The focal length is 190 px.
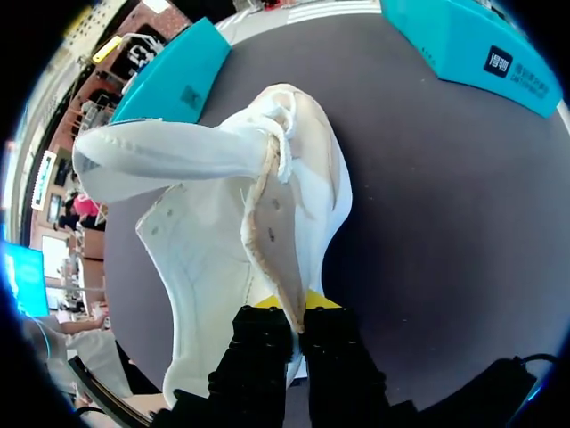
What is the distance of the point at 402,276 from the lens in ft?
0.47

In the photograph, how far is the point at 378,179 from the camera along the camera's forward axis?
0.17 m

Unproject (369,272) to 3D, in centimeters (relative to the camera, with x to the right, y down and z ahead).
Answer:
(6.5, 4.8, 15.6)

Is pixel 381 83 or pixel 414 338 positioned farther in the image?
pixel 381 83

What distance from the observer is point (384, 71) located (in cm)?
18.1

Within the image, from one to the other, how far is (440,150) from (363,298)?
17.2 centimetres

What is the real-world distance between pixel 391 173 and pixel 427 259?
0.09m

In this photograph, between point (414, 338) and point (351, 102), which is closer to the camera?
point (414, 338)

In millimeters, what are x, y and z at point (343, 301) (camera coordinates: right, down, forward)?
(42, 76, 158)

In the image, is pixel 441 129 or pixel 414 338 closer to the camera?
pixel 414 338

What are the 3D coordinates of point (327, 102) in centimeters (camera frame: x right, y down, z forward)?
(3.7, -14.6, 19.9)

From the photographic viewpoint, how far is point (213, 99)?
283 millimetres

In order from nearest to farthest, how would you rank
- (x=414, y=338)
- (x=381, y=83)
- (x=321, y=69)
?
(x=414, y=338) → (x=381, y=83) → (x=321, y=69)

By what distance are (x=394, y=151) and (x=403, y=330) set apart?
0.18 metres

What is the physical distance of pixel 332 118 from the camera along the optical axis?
193 millimetres

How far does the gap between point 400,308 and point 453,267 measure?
66mm

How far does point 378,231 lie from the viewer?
0.16m

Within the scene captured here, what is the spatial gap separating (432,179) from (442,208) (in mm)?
30

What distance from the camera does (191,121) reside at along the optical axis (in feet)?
0.91

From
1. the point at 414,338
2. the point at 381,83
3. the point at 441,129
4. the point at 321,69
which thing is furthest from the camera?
the point at 321,69

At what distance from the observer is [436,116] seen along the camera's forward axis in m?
0.15

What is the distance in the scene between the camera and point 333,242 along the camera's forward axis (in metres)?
0.17

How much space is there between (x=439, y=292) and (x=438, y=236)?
0.175 ft
